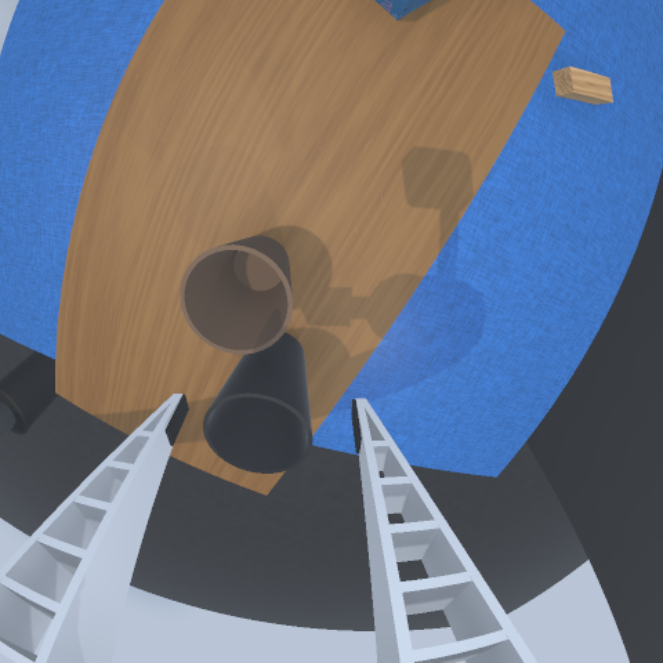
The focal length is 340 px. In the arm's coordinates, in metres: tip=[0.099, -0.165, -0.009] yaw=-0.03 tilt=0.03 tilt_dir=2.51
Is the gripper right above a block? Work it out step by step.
Block: at (582, 86)
Spot straight below the gripper: (284, 332)
Error right in the image ~ 0.236 m
Error up in the image ~ 0.203 m
Image right, in the arm's axes = (cos(yaw), sin(yaw)) = (cos(-0.03), sin(-0.03)) = (1.000, -0.030)
Image up, in the arm's axes = (-sin(yaw), cos(yaw)) = (0.030, 1.000)
Move = error right * image right + error up * image up = 0.236 * (1.000, -0.030) + 0.203 * (0.030, 1.000) = (0.242, 0.196) m
Target = tip + move = (0.099, -0.165) + (0.242, 0.196) = (0.341, 0.031) m
Distance to move = sqrt(0.242**2 + 0.196**2) = 0.311 m
Lined up (within 0.02 m)? 0.311 >= 0.02, so no
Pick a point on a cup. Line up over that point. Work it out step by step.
Cup: at (239, 294)
Spot straight below the gripper: (284, 332)
Error right in the image ~ -0.044 m
Error up in the image ~ 0.000 m
Image right, in the arm's axes = (cos(yaw), sin(yaw)) = (cos(-0.03), sin(-0.03)) = (1.000, -0.030)
Image up, in the arm's axes = (-sin(yaw), cos(yaw)) = (0.030, 1.000)
Move = error right * image right + error up * image up = -0.044 * (1.000, -0.030) + 0.000 * (0.030, 1.000) = (-0.044, 0.001) m
Target = tip + move = (0.099, -0.165) + (-0.044, 0.001) = (0.055, -0.164) m
Distance to move = sqrt((-0.044)**2 + 0.001**2) = 0.044 m
Lined up before moving (within 0.02 m)? 0.044 >= 0.02, so no
